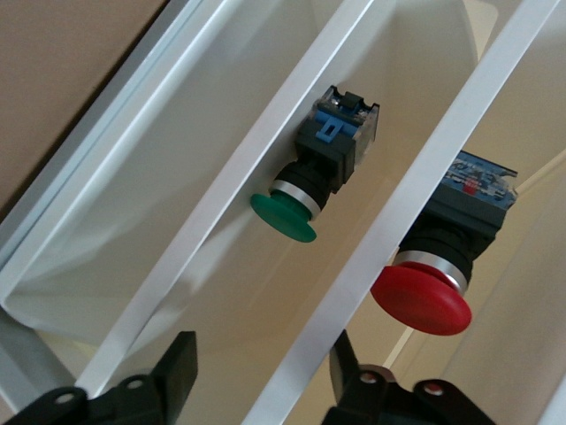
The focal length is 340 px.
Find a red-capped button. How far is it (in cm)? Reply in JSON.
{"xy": [411, 291], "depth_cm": 12.3}
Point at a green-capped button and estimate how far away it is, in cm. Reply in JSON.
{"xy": [281, 212], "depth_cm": 16.4}
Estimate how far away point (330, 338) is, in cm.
11.9
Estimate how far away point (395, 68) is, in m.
0.228
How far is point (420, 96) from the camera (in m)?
0.243
